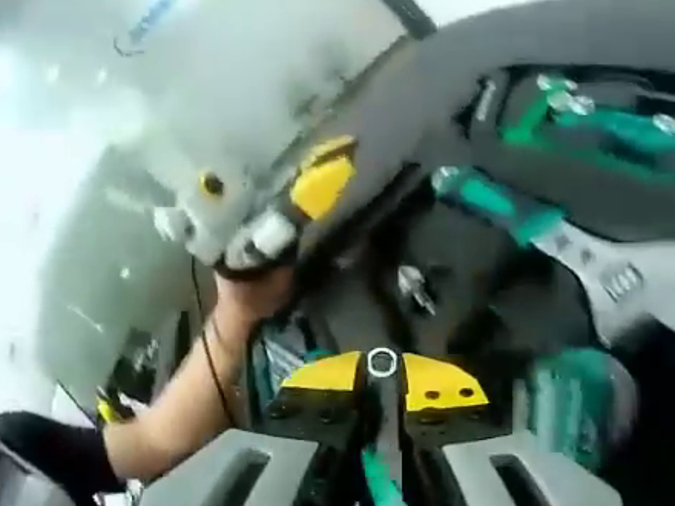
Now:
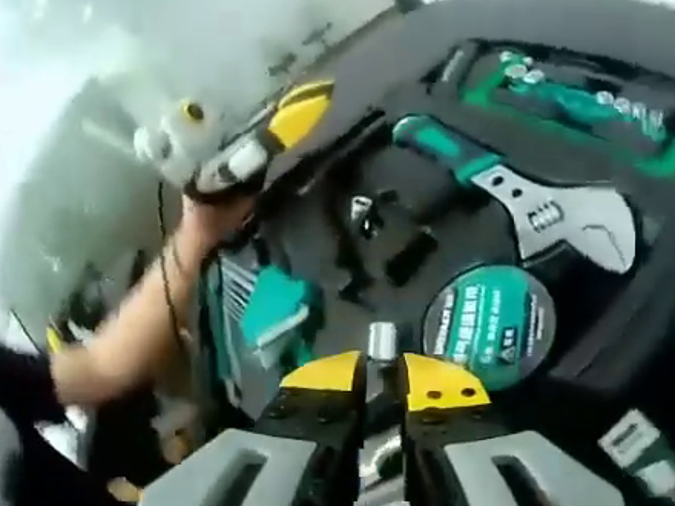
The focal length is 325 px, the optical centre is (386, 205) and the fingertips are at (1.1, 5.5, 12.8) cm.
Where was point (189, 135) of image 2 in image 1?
[210, 212]
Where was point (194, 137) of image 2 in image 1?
[215, 213]
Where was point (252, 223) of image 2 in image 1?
[292, 299]
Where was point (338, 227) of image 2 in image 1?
[387, 305]
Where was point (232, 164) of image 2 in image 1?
[258, 242]
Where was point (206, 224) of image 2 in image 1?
[243, 301]
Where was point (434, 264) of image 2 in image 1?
[502, 345]
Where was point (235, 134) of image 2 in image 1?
[260, 203]
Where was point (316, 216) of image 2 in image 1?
[361, 292]
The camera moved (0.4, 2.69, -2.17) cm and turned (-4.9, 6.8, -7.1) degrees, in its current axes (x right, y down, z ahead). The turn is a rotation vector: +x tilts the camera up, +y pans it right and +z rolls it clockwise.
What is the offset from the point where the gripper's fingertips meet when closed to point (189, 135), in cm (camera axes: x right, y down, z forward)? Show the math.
In image 1: (210, 212)
Lens distortion: too large to triangulate
Estimated depth ≈ 25.6 cm
Right of the camera ≈ -18.2 cm
Down from the camera ≈ -6.5 cm
Offset = (right, down, depth) - fingertips = (-18.2, -6.5, 25.6) - (1.1, 5.5, 12.8) = (-19.3, -12.0, 12.8) cm
Would closing now pinch that exact spot? no
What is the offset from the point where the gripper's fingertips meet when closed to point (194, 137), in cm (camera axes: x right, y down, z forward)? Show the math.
In image 1: (215, 213)
Lens distortion: too large to triangulate
Estimated depth ≈ 25.8 cm
Right of the camera ≈ -17.8 cm
Down from the camera ≈ -6.3 cm
Offset = (right, down, depth) - fingertips = (-17.8, -6.3, 25.8) - (1.1, 5.5, 12.8) = (-18.9, -11.8, 13.0) cm
Would closing now pinch that exact spot? no
